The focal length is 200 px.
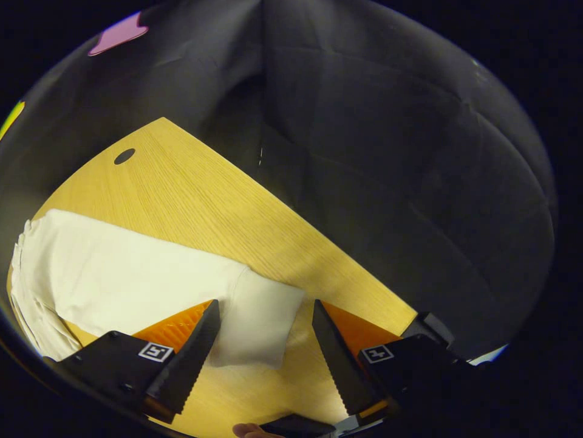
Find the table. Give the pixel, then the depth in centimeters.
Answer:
(194,189), 24.1 centimeters

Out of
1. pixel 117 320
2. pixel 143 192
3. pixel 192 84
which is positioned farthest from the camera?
pixel 192 84

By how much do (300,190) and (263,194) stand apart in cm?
59.2

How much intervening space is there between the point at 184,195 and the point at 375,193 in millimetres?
515

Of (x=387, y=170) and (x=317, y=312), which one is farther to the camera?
(x=387, y=170)

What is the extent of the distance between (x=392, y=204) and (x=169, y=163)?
1.883ft

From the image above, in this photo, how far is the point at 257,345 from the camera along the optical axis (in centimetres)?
13.0

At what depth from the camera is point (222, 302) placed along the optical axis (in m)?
0.152

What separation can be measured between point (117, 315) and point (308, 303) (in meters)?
0.207

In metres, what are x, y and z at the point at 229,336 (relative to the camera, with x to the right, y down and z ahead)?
(-0.050, 0.114, 0.132)

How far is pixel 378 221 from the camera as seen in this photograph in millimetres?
607

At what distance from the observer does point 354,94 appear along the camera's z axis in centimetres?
37.3

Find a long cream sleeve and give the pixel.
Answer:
(121,280)

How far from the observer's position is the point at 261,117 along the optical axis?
664 mm

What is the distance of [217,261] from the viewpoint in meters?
0.177

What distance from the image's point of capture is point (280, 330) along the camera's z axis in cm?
14.2

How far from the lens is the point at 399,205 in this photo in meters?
0.512

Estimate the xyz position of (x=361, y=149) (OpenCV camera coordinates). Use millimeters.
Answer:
(197, -216, 484)

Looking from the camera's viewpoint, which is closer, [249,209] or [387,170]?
[249,209]
